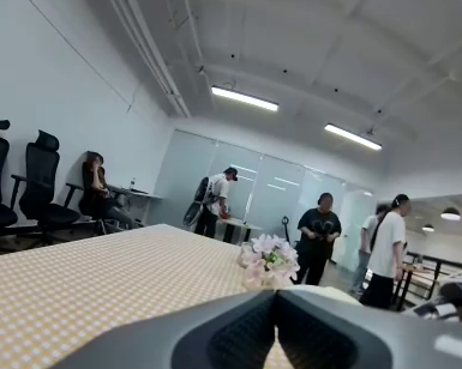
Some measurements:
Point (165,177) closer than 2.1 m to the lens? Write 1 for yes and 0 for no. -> 0
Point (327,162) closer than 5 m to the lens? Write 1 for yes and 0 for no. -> 1
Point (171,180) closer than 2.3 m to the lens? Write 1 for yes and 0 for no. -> 0
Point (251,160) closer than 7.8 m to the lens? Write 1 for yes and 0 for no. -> 1
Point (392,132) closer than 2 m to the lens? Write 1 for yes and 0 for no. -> 0
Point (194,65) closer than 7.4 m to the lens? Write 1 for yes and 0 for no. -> 1
